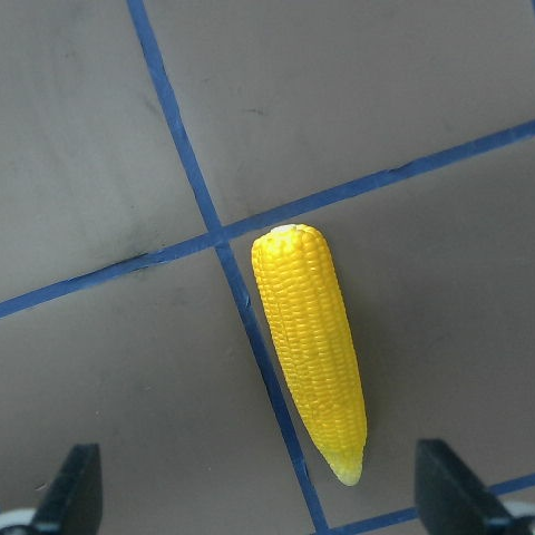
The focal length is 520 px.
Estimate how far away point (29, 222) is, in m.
0.363
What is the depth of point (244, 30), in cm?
33.5
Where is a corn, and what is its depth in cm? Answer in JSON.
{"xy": [301, 295], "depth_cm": 31.4}
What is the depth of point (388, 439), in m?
0.375
